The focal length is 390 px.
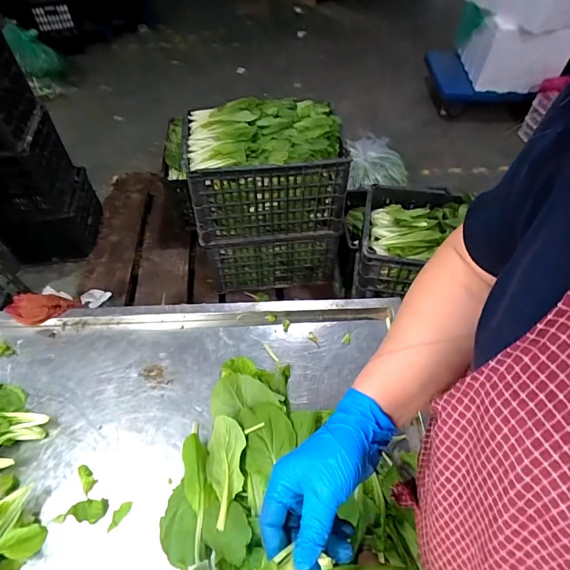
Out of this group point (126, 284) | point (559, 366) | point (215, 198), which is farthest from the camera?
point (126, 284)

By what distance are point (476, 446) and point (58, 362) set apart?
22.91 inches

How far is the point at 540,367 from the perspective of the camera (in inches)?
8.39

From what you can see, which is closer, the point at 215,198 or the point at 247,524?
the point at 247,524

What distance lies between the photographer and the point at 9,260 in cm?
141.2

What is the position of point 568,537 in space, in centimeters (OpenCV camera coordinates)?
(14.8, 13.2, 20.4)

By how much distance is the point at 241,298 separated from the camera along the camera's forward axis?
1.479 metres

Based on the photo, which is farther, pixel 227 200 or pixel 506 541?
pixel 227 200

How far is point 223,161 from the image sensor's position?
1.066 meters

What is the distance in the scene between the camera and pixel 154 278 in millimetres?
1535

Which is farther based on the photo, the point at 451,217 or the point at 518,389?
the point at 451,217

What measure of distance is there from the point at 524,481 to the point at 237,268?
3.943 feet

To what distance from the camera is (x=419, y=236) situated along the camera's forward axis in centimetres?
112.8

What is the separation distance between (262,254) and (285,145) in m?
0.387

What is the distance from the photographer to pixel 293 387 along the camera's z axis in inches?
22.37

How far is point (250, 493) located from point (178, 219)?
52.54 inches

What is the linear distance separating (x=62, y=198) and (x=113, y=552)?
1564 mm

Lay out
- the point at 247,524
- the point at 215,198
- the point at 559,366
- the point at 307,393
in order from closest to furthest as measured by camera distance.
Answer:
the point at 559,366 → the point at 247,524 → the point at 307,393 → the point at 215,198

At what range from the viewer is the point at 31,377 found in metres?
0.581

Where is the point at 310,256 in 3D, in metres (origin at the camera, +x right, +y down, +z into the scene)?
(0.088, -0.100, 1.353)

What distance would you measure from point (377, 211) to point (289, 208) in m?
0.270

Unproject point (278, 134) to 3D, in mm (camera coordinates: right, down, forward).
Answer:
(-19, -420, 1090)

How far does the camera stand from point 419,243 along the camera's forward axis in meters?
1.114
